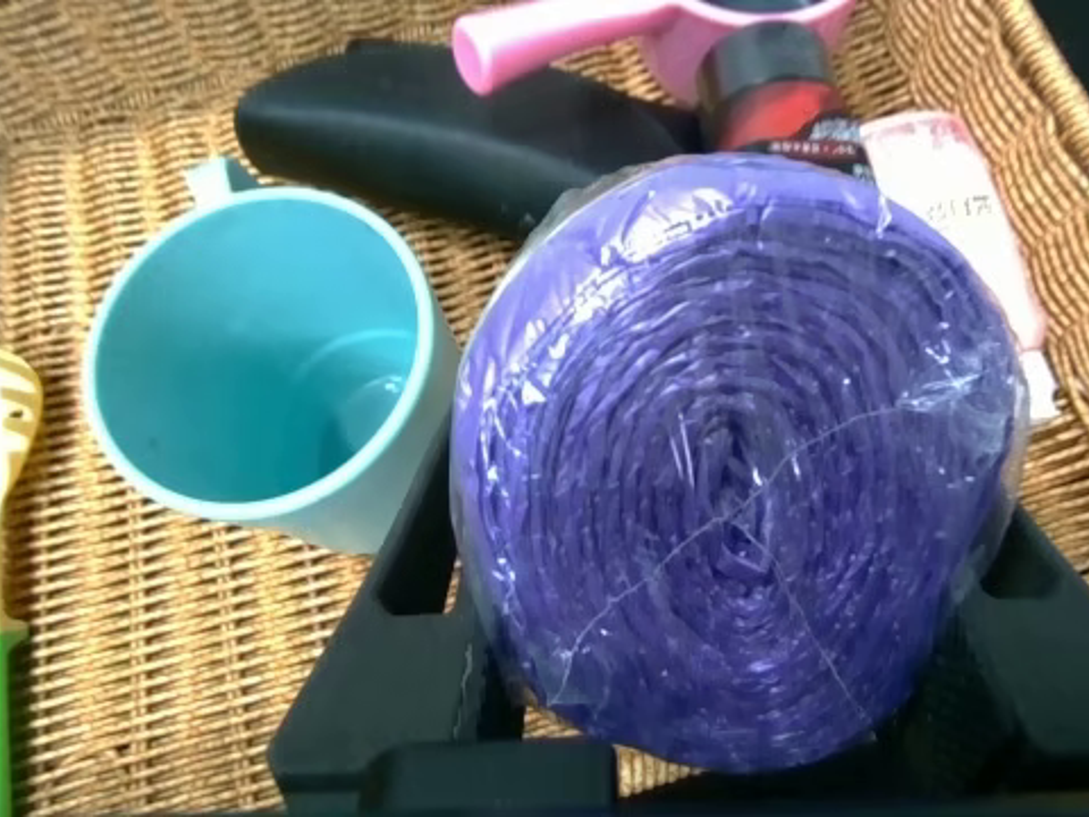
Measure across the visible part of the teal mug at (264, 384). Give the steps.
Actual size ~ 7.8 cm
Opposite edges: (230, 522), (312, 192)
Size in pixels = sqrt((312 - 230)**2 + (522 - 192)**2) = 340 px
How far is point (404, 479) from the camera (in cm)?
17.2
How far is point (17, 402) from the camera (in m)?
0.25
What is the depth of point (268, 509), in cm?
14.9
